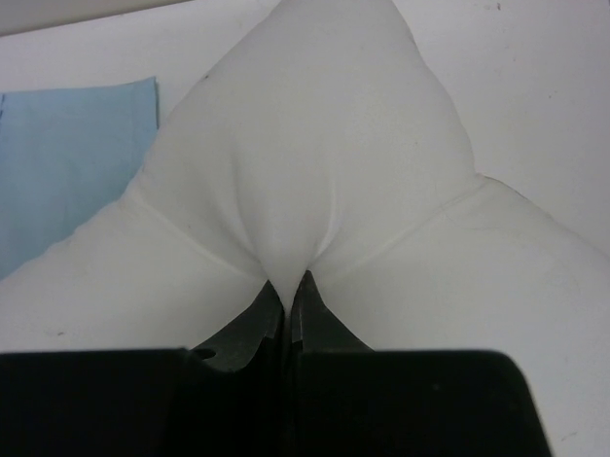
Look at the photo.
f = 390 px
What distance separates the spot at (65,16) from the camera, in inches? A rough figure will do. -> 14 in.
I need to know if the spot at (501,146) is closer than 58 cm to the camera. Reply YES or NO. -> YES.
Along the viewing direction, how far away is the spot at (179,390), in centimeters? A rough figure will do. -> 3 cm.
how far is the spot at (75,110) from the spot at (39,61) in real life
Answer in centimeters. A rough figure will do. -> 7 cm.
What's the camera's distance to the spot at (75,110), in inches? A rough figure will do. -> 14 in.
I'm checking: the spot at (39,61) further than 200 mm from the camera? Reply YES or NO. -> YES.
